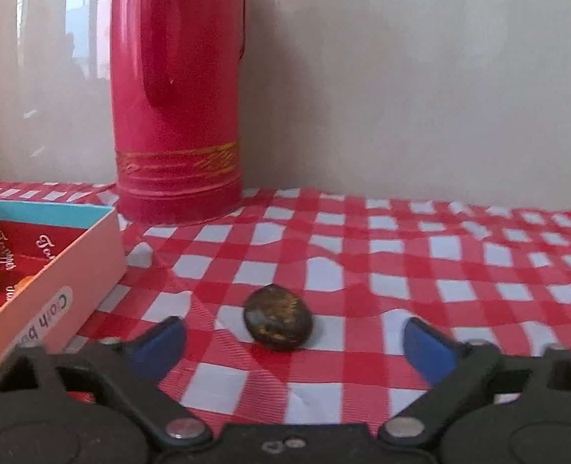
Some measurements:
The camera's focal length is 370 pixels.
Of pixel 297,453 and pixel 368,67, the more remote from the camera is pixel 368,67.
The camera depth at pixel 269,389 is 18.6 centimeters.
From the viewpoint of this photo, pixel 278,102 is 45.3 centimeters away.
The estimated depth of pixel 277,131 from the camera is 46.9 centimeters.
The distance separating pixel 277,131 and pixel 551,72 is roughly 38.7 centimeters.
